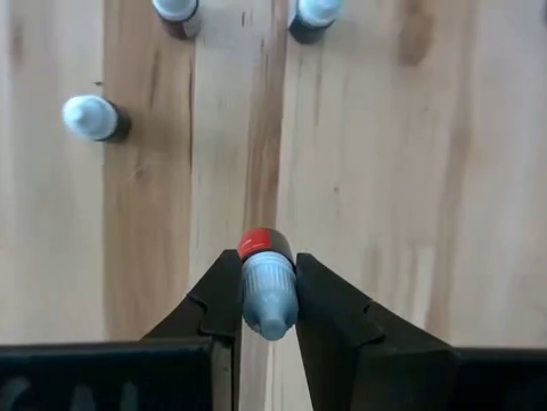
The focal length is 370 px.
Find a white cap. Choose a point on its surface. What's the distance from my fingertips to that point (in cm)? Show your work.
Where the fingertips would meet: pixel (278, 273), depth: about 11.0 cm
White cap: pixel (88, 112), depth: about 13.9 cm
Forward = object depth - fingertip depth = 13.9 - 11.0 = 2.9 cm
Right of the fingertips: about -6.9 cm
Down from the fingertips: about -5.5 cm
Straight-line distance = sqrt(forward^2 + right^2 + down^2) = sqrt(2.9^2 + (-6.9)^2 + (-5.5)^2) = 9.3 cm
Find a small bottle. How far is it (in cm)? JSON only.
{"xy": [181, 27], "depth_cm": 16.2}
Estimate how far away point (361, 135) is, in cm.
18.8
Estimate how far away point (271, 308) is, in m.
0.085
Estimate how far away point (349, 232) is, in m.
0.195
